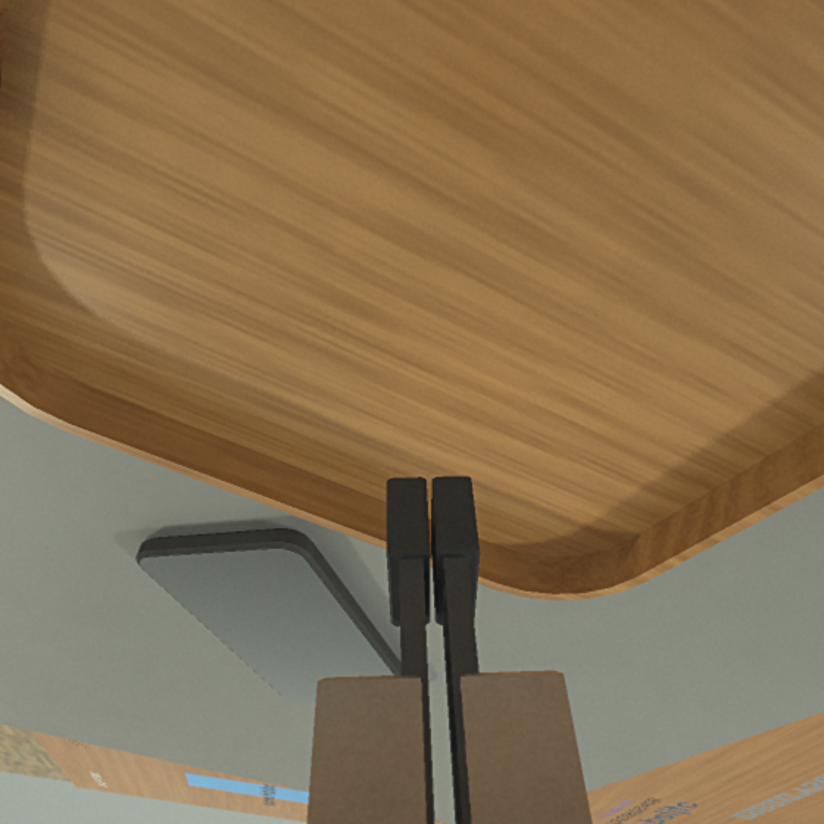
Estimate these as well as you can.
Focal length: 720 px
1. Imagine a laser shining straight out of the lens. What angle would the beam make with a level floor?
41°
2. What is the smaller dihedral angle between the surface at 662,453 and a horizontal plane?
0°
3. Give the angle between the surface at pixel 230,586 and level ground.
0°
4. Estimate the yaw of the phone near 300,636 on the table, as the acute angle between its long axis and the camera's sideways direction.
73°
